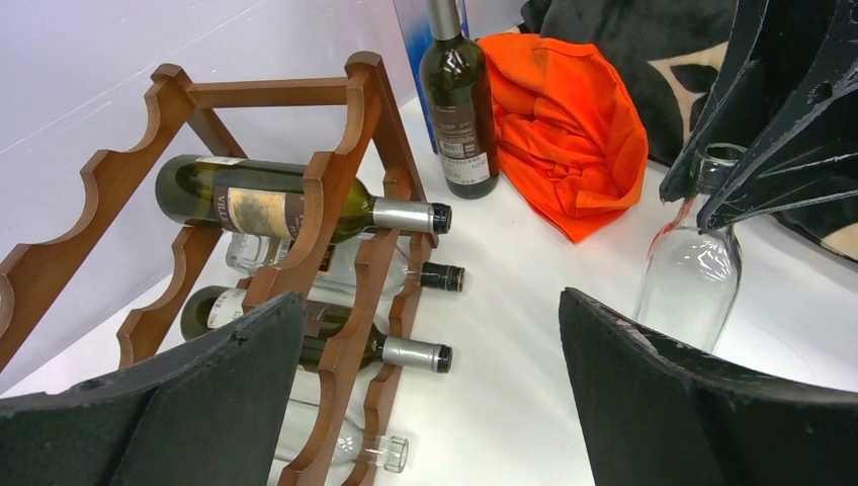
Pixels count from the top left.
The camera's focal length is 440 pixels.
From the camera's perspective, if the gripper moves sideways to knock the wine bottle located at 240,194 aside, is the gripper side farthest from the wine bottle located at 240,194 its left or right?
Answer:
right
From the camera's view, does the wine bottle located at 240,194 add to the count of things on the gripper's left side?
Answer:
yes
